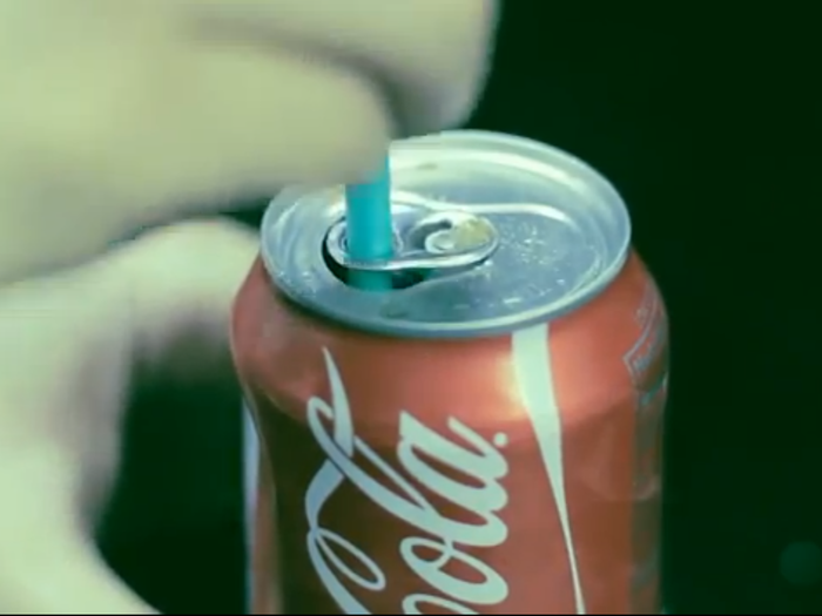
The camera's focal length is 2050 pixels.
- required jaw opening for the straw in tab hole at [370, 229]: 7 mm
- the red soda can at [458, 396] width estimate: 63 mm
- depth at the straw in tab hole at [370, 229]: 294 mm
